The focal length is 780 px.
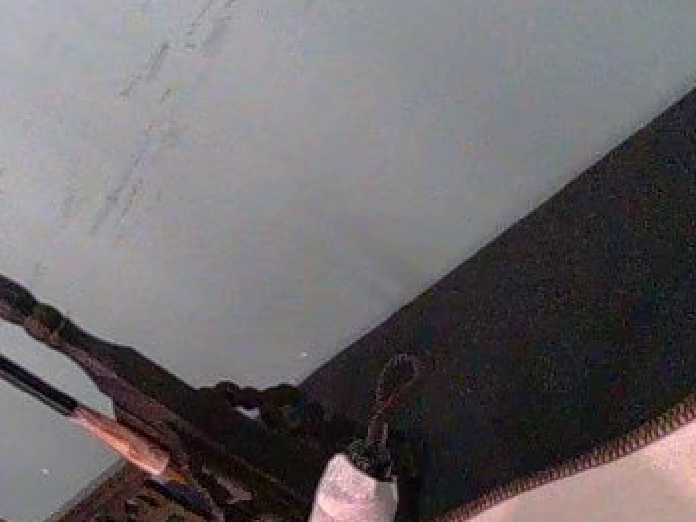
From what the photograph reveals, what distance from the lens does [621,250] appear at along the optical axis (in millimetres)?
309

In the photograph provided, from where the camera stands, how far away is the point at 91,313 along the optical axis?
19.01 inches

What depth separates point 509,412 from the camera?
304 millimetres

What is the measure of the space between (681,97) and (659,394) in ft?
0.463

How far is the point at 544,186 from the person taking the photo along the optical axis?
380 millimetres

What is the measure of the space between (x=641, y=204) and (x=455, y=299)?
0.336 feet

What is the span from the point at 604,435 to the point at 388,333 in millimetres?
179

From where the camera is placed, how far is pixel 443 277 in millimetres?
411

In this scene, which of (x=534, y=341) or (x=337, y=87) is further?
(x=337, y=87)

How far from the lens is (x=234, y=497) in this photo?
26.3cm

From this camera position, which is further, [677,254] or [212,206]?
[212,206]

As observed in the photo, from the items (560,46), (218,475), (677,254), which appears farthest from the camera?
(560,46)

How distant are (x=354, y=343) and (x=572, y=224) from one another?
6.08 inches

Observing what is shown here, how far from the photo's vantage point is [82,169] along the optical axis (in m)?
0.409

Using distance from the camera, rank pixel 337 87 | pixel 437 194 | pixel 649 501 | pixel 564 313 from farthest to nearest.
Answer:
pixel 437 194 > pixel 337 87 > pixel 564 313 > pixel 649 501

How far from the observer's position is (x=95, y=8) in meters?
0.348

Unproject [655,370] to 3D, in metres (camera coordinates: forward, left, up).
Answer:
(0.259, -0.096, -0.035)

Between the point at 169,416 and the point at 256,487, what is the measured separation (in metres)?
0.040

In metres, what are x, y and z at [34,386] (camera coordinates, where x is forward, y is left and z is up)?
(0.250, 0.106, -0.042)

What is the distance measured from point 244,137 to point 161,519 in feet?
0.606

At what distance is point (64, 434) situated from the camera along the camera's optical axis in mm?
582

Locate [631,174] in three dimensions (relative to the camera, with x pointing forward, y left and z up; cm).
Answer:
(33.2, -11.2, 3.4)

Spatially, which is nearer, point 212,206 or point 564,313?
point 564,313
